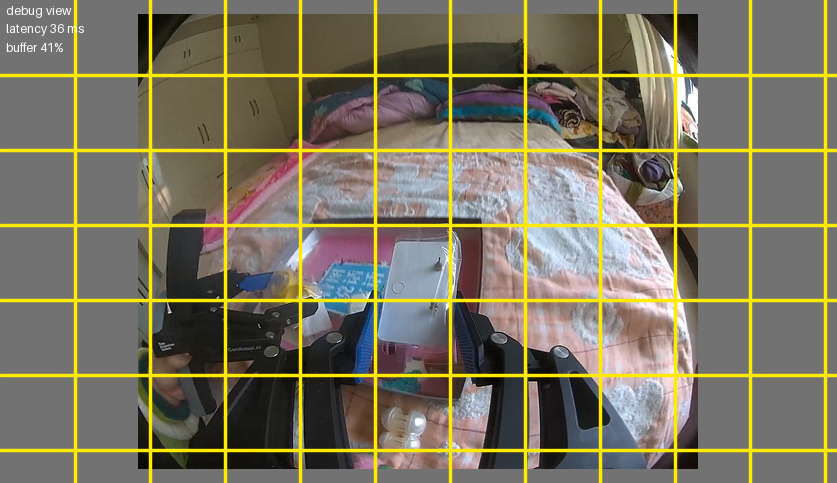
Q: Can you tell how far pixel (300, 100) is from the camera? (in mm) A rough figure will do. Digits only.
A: 1901
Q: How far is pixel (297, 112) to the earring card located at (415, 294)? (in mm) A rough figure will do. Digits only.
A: 2931
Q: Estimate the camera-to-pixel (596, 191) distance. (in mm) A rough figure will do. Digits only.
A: 345
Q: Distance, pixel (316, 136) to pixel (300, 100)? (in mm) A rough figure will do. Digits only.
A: 1531
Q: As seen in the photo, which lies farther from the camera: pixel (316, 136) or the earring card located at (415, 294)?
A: pixel (316, 136)
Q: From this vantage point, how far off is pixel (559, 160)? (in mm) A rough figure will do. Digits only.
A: 451
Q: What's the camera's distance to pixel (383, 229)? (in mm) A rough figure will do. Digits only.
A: 336
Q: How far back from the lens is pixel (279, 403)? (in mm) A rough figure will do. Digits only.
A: 42
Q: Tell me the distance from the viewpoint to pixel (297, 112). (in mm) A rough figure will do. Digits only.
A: 2015
